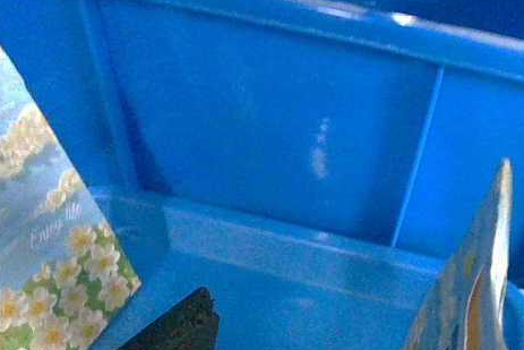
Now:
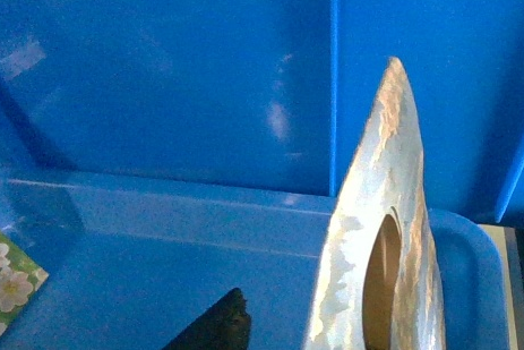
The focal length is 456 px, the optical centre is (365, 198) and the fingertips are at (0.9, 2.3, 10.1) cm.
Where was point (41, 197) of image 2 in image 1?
[141, 215]
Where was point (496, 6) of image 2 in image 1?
out of view
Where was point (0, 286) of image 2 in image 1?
[108, 287]
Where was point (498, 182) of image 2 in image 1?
out of view
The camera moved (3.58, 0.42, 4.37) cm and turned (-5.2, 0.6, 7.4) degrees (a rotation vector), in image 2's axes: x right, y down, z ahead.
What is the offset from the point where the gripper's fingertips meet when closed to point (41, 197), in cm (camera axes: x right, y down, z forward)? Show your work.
Same point in image 1: (141, 215)
Lens distortion: small
Without the rotation = (141, 215) rotated by (5.2, -0.6, -7.4) degrees = (137, 203)
Shift in x = 137 − 41 = 96 px
Pixels from centre = 137 − 365 = -228 px
Depth = (focal length × move right − pixels from centre × move ahead) / shift = (456 × 3.58 − (-228) × 4.37) / 96 = (1632.48 − (-996.36)) / 96 = 2628.84 / 96 = 27.4 cm
Right of the camera ≈ -19.7 cm
Down from the camera ≈ 0.0 cm
From the fingertips = (right, down, depth) − fingertips = (-19.7, 0.0, 27.4) − (0.9, 2.3, 10.1) = (-20.6, -2.3, 17.3) cm
Between the fingers? no
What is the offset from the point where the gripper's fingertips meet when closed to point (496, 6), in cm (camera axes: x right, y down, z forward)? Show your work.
Same point in image 1: out of view, so can't triangulate
Depth by eye ≈ 18.4 cm
Right of the camera = (x − centre x) × depth / focal length = (496 − 365) × 18.4 / 456 = 5.3 cm
Down from the camera = (y − centre y) × depth / focal length = (6 − 198) × 18.4 / 456 = -7.7 cm
From the fingertips = (right, down, depth) − fingertips = (5.3, -7.7, 18.4) − (0.9, 2.3, 10.1) = (4.4, -10.0, 8.3) cm
Between the fingers? no
